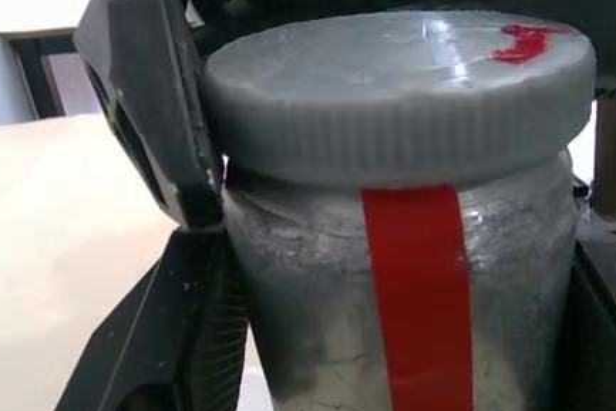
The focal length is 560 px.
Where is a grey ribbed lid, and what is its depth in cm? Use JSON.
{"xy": [416, 97], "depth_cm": 5.6}
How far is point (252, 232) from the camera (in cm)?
6.9
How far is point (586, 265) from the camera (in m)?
0.072
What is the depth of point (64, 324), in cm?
32.0
